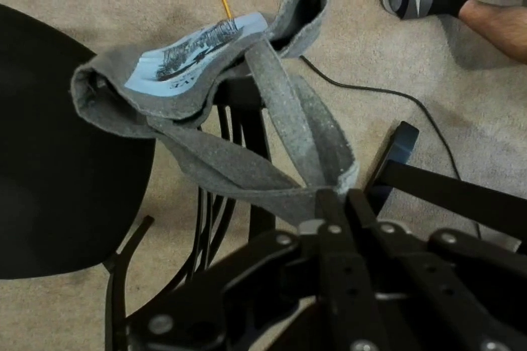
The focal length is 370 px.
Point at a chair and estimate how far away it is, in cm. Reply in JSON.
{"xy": [32, 150], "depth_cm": 60.8}
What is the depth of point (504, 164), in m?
1.460
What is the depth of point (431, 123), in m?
1.340
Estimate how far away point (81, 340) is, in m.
1.206
